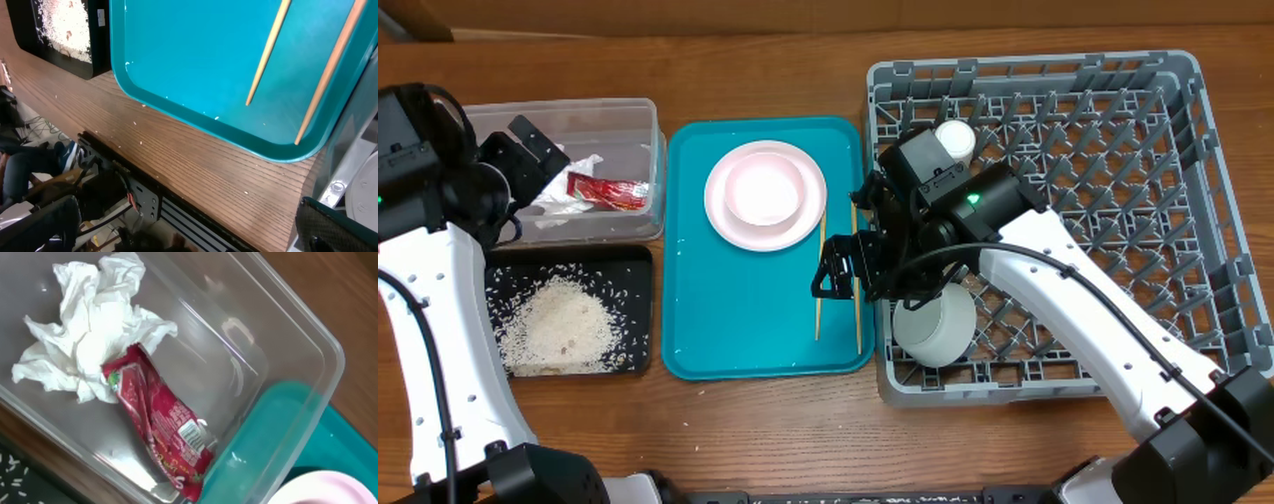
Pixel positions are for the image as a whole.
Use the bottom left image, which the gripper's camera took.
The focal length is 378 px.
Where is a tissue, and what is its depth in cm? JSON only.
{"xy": [93, 328], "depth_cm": 27.3}
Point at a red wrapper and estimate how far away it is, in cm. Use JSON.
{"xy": [163, 420], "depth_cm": 30.9}
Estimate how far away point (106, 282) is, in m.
0.294
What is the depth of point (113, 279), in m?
0.298
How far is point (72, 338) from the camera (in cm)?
27.1
